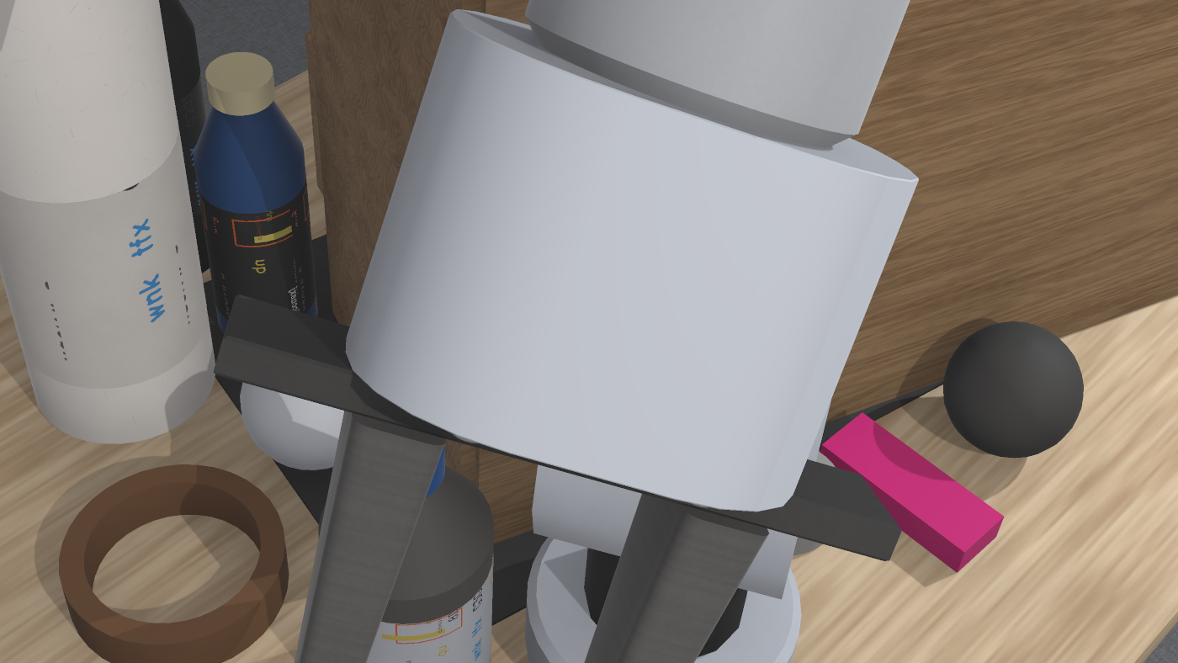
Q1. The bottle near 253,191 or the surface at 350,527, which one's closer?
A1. The surface at 350,527

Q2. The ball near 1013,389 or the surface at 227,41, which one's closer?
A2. The ball near 1013,389

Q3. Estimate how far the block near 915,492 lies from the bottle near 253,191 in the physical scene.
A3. ~13.4 inches

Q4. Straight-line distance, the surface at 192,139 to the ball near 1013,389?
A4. ~16.4 inches

